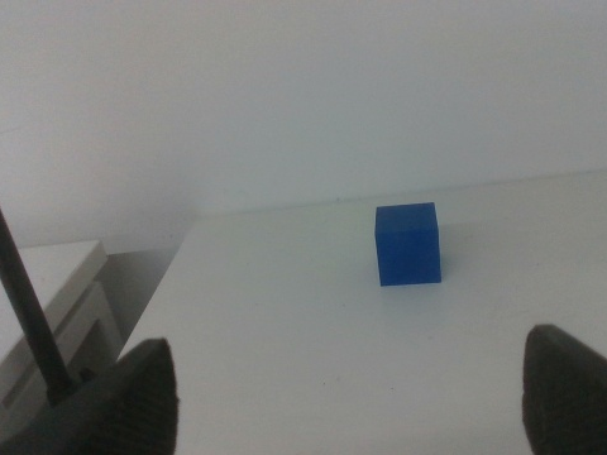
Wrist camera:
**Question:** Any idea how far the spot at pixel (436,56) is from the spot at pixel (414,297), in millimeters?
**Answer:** 265 mm.

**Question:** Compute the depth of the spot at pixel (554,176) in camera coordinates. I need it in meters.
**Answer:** 0.618 m.

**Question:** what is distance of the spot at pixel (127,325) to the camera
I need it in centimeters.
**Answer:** 76.6 cm.

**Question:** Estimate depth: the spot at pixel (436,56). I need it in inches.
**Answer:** 22.8 in.

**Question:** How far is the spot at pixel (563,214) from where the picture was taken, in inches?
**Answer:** 21.1 in.

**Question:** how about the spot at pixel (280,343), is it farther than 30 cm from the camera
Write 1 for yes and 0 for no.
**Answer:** 1

